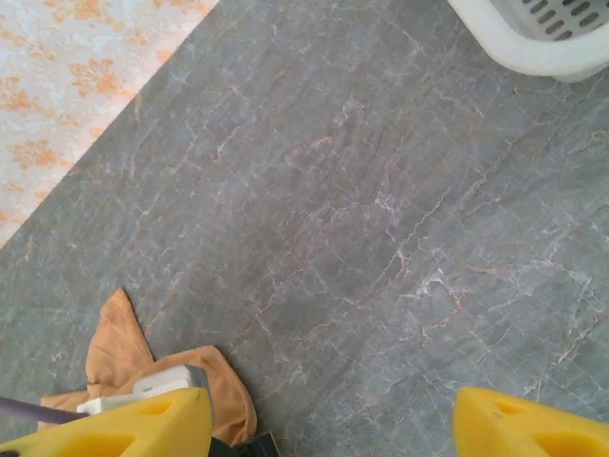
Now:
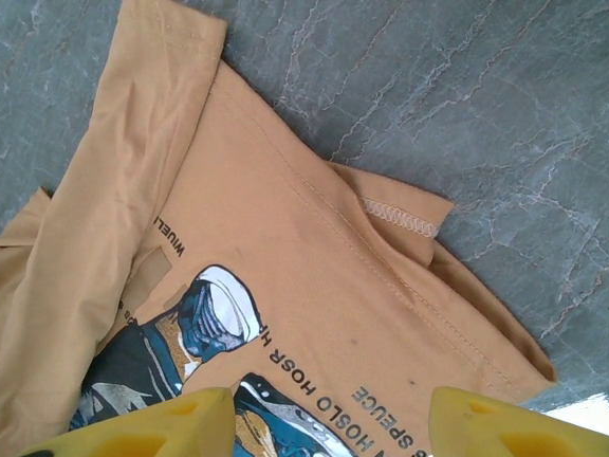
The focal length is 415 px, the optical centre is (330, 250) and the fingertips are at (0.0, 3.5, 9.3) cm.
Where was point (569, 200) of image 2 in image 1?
[569, 264]
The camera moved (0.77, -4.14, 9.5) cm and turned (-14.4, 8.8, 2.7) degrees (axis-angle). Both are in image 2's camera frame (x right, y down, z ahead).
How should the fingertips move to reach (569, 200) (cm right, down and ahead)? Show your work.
Same point in image 1: (569, 264)
Lens distortion: small
With the camera's turn undone = (569, 264) rotated by (14.4, -8.8, -2.7) degrees = (493, 151)
Shift in x = 493 - 569 = -76 px
Pixels from centre = 493 - 330 = 163 px
Depth = (focal length * move right - pixels from centre * move ahead) / shift = (415 * 0.77 - 163 * 9.5) / (-76) = (319.55 - 1548.5) / (-76) = -1228.95 / (-76) = 16.2 cm
Right of the camera ≈ 9.5 cm
Down from the camera ≈ -2.0 cm
Offset = (right, down, depth) - fingertips = (9.5, -2.0, 16.2) - (0.0, 3.5, 9.3) = (9.5, -5.5, 6.9) cm
Would closing now pinch that exact spot? no
